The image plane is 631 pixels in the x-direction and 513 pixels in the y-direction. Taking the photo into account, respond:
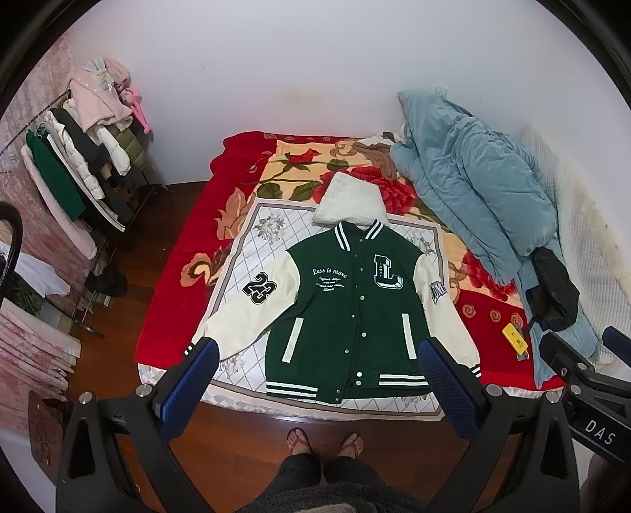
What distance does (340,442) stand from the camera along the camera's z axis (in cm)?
90.5

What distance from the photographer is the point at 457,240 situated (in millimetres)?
921

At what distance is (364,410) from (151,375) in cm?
71.4

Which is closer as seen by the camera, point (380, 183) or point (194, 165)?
point (380, 183)

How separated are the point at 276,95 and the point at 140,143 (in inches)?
43.29

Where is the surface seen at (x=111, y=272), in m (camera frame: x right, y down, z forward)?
(-1.354, 0.032, 1.188)

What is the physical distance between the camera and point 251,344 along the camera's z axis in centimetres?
71.0

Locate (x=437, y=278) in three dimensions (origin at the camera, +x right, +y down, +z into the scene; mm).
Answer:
(453, 38, 828)

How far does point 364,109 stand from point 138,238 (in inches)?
70.35

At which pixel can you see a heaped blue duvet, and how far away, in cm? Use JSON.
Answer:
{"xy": [473, 190], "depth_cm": 86.3}

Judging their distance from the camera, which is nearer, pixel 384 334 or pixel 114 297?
pixel 384 334

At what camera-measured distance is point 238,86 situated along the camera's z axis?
3.531 ft

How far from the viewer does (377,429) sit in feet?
3.036

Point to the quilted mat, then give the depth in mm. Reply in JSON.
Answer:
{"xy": [245, 253], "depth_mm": 881}

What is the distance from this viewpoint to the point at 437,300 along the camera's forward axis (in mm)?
783

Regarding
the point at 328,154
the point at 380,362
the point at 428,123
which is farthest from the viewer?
the point at 328,154

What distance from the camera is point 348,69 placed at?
0.976m

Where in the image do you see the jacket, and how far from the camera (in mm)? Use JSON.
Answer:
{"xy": [347, 312], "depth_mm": 758}

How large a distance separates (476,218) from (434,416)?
771 millimetres

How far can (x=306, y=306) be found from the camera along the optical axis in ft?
2.520
